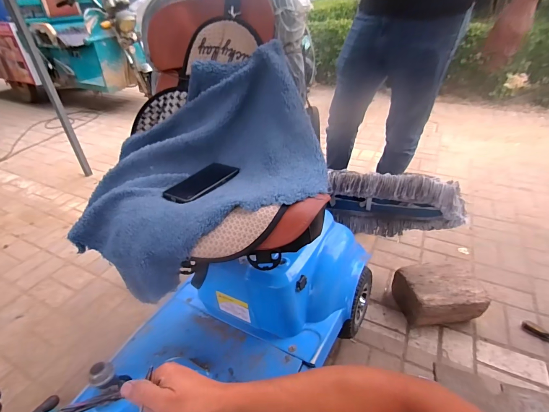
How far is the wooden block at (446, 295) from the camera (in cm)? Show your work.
Edges: (392, 297), (486, 292)
Actual size ~ 33.0 cm
Size in the image = sqrt((486 - 392)**2 + (297 - 292)**2) = 94 px
Focal length ~ 300 px
Distance from the camera = focal length * actual size / size in the image = 300 * 33.0 / 94 = 105.3 cm
